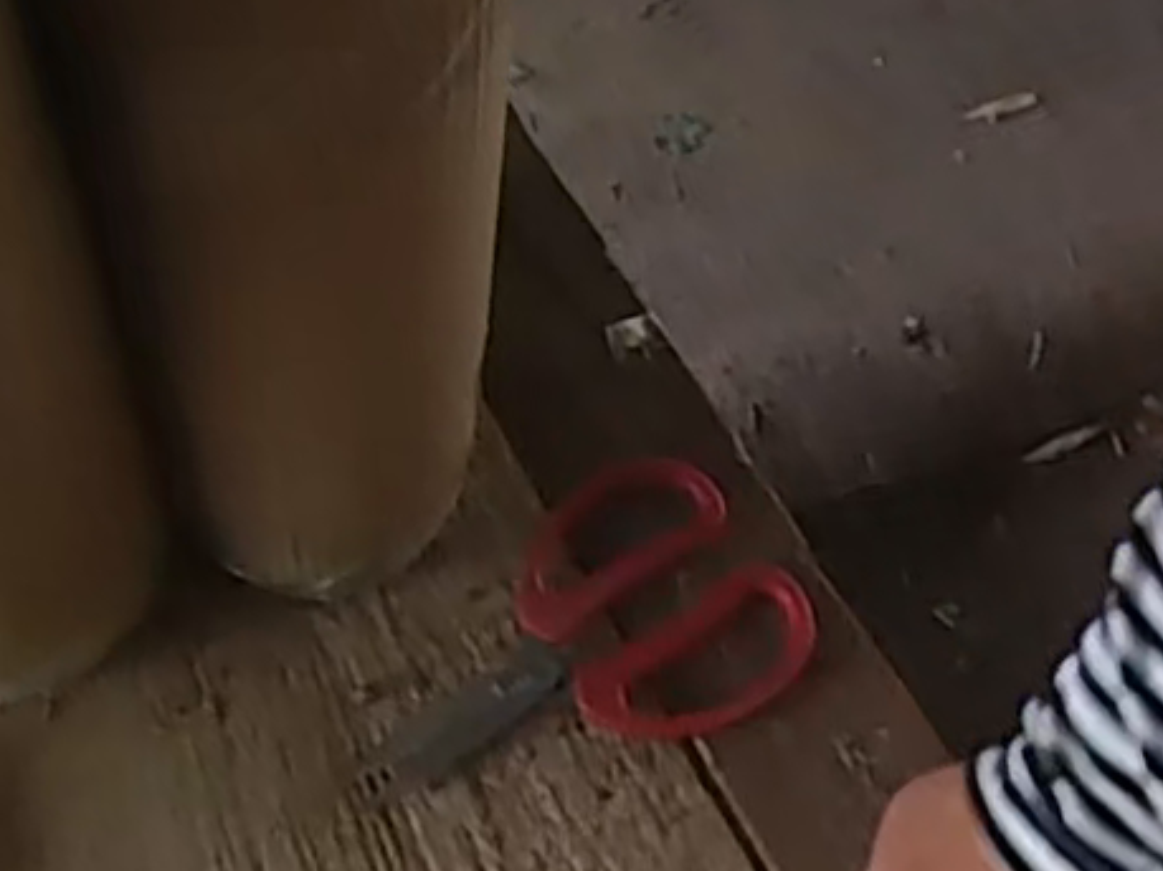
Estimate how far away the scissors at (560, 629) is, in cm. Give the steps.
Edge pixels: (368, 794), (725, 495)
Actual span across the line of sight ≈ 18.1 cm
Apparent span = √((725 − 368)² + (794 − 495)²) = 466 px
Focal length ≈ 1490 px
Distance = focal length × actual span ÷ apparent span = 1490 × 18.1 ÷ 466 = 57.9 cm
